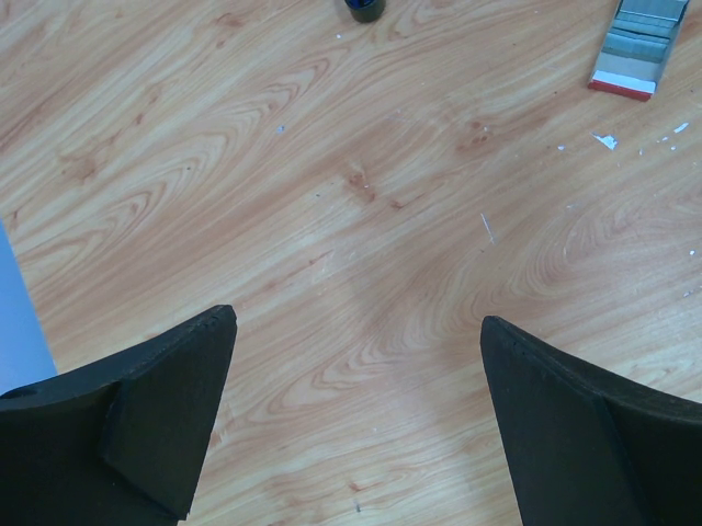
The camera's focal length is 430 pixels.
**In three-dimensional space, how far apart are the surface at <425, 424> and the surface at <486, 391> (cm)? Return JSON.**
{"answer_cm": 5}

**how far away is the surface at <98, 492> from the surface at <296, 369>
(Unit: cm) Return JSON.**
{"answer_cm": 25}

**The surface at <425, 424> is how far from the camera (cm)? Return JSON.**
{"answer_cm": 30}

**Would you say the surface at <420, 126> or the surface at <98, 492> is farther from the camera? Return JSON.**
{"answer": "surface at <420, 126>"}

